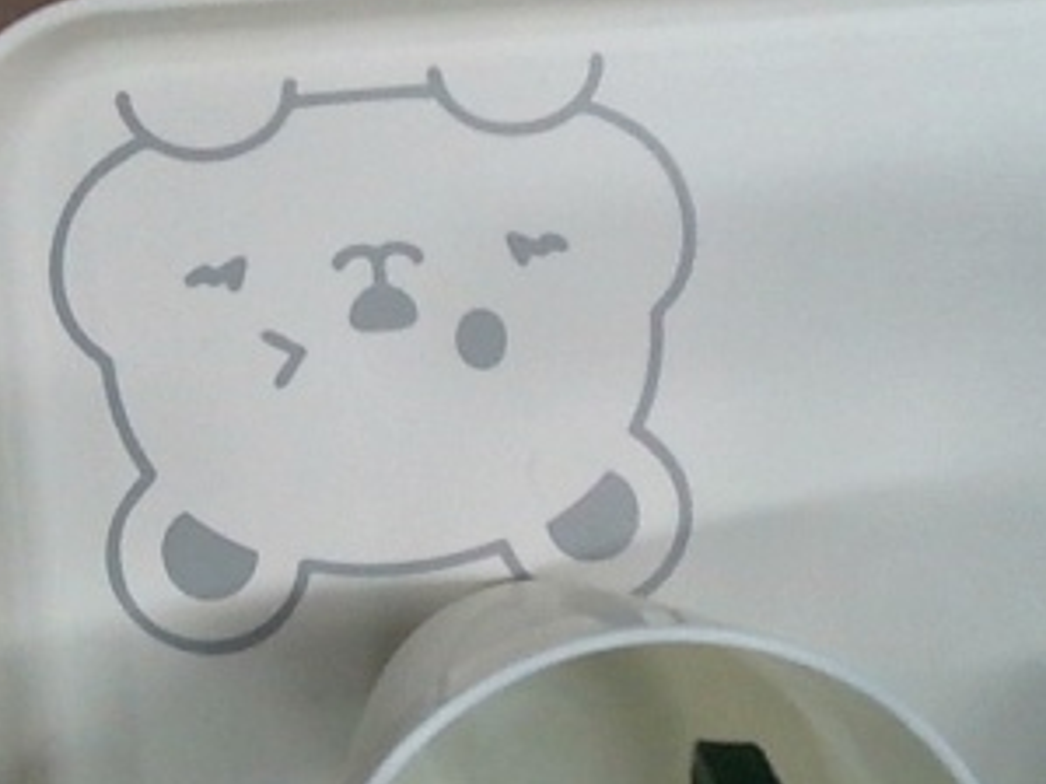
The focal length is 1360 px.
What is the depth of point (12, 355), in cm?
21.5
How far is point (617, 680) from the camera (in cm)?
21.8
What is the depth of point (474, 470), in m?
0.22
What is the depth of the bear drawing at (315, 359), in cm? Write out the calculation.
Real size ≈ 9.1 cm
Endpoints: (98, 373), (664, 337)
Size in the image = √((664 - 98)² + (373 - 337)²) = 567 px
Depth = focal length × real size / size in the image = 1360 × 9.1 / 567 = 21.8 cm
